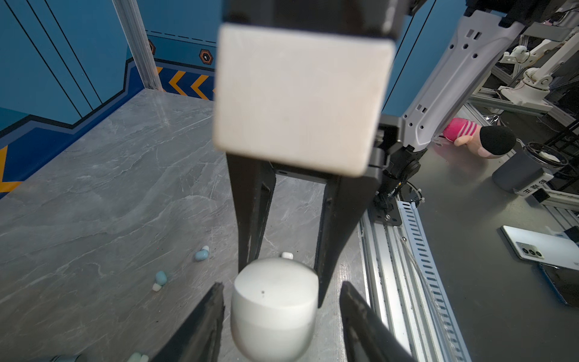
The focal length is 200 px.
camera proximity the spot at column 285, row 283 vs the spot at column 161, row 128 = the spot at column 285, row 283
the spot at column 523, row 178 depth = 52.4 centimetres
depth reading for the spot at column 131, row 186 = 44.1 centimetres
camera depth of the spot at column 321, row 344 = 30.1 centimetres
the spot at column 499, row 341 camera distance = 33.2 centimetres
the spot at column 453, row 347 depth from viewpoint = 31.9 centimetres
